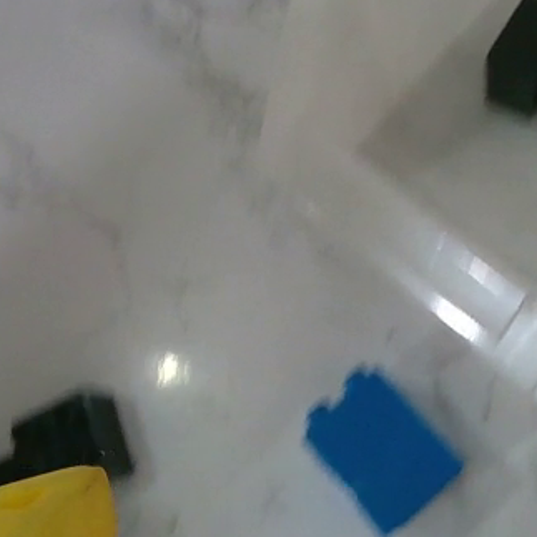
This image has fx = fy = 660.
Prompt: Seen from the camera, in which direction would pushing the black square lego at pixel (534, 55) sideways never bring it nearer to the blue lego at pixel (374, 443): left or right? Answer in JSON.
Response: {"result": "right"}

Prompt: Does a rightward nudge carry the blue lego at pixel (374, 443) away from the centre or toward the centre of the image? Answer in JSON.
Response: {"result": "away from the centre"}

